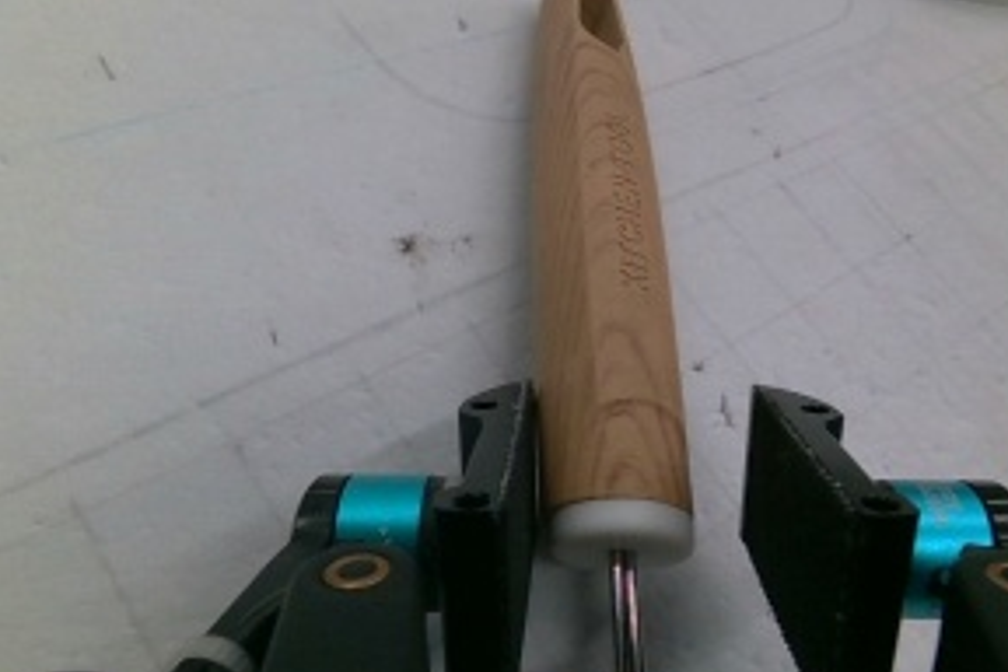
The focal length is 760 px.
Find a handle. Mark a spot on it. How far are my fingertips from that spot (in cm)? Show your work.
Where the fingertips would meet: pixel (635, 466), depth ~ 11.4 cm
Handle: pixel (603, 302), depth ~ 9.5 cm
Forward = object depth - fingertip depth = 9.5 - 11.4 = -1.9 cm
Right of the fingertips ~ -0.5 cm
Down from the fingertips ~ -2.2 cm
Straight-line distance = sqrt(forward**2 + right**2 + down**2) = sqrt((-1.9)**2 + (-0.5)**2 + (-2.2)**2) = 2.9 cm
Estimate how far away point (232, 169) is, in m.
0.12
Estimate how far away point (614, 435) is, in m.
0.09
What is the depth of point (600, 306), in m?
0.10
